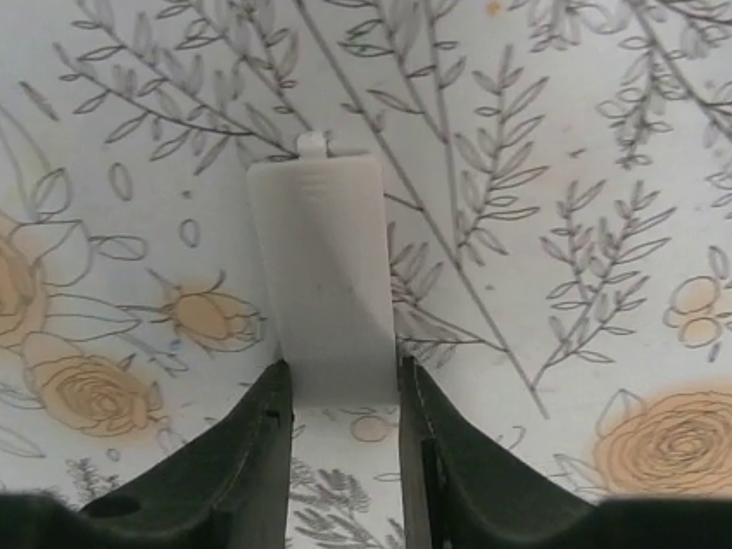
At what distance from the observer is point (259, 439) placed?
9.8cm

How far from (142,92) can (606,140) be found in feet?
0.261

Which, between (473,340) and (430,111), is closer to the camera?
(430,111)

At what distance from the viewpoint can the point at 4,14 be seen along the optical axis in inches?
4.18

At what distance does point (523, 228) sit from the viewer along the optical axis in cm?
12.9

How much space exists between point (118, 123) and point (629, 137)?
8.8 centimetres

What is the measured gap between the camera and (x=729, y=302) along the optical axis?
0.455ft

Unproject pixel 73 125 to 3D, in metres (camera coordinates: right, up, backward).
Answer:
(-0.051, 0.026, -0.117)

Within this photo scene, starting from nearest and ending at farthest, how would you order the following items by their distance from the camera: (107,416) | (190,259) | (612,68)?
(612,68), (190,259), (107,416)

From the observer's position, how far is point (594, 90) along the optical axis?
11.3 cm

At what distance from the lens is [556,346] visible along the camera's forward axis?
0.146 meters

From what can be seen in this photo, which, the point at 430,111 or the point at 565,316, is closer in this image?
the point at 430,111

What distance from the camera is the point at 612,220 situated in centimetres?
12.7

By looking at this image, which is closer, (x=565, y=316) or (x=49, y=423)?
(x=565, y=316)

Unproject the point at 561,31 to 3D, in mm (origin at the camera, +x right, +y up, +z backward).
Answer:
(31, 38, -108)

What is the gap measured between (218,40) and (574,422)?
11.4cm

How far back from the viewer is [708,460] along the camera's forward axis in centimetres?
16.7

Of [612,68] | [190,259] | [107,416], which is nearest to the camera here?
[612,68]

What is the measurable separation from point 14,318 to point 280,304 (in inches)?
2.28

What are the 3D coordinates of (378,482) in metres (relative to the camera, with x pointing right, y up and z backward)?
(0.003, -0.054, -0.174)

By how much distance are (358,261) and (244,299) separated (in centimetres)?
2.6

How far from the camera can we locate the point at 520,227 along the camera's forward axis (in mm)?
129

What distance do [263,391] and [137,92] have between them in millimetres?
56
